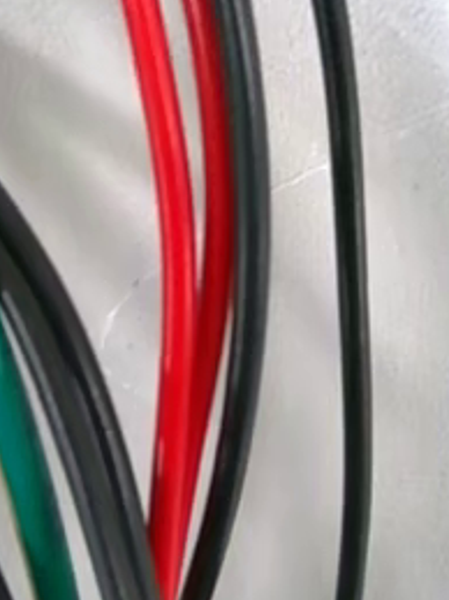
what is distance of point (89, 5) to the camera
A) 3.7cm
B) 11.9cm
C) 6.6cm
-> C)
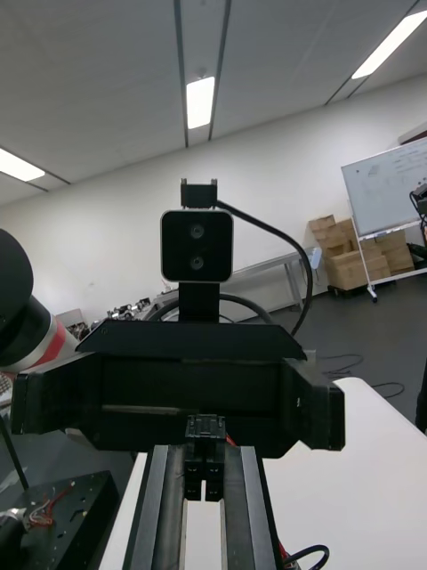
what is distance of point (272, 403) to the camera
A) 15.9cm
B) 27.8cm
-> A)
